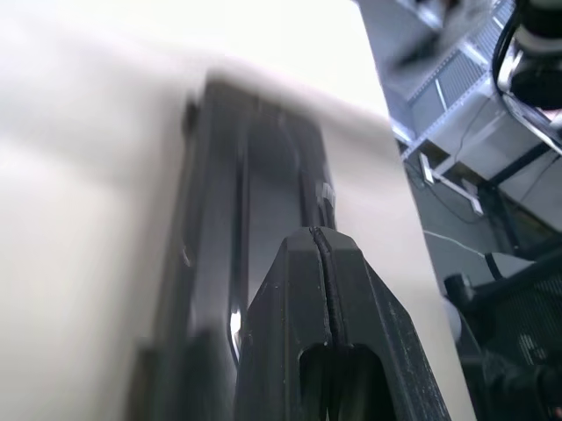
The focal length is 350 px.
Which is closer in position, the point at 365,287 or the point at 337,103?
the point at 365,287

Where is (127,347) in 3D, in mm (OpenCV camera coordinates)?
(-55, 49, 122)

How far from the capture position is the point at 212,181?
15.9cm

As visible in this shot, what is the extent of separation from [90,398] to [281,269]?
0.09m

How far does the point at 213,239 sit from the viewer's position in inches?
5.71

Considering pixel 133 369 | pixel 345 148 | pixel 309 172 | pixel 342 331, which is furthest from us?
pixel 345 148

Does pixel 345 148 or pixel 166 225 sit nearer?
pixel 166 225

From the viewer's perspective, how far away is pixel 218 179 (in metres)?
0.16

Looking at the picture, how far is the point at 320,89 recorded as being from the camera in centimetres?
32.6

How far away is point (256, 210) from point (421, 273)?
144mm

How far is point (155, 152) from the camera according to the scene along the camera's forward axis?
180 millimetres

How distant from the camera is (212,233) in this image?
0.479 ft

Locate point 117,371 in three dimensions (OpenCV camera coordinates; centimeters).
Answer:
(-5.6, 5.5, 11.6)

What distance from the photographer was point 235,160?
17.5 centimetres

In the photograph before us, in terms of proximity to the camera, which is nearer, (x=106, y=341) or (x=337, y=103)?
(x=106, y=341)

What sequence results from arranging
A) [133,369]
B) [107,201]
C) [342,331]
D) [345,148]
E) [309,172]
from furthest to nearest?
[345,148]
[309,172]
[107,201]
[133,369]
[342,331]

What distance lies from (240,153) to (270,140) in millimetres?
26

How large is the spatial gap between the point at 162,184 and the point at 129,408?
9.9 cm

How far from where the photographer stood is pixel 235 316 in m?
0.13

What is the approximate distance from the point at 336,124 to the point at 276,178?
14.3cm

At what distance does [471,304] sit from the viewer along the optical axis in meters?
0.52

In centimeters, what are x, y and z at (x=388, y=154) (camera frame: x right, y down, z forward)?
(10.0, -5.3, 32.2)

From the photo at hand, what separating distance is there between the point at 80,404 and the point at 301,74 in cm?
30.0
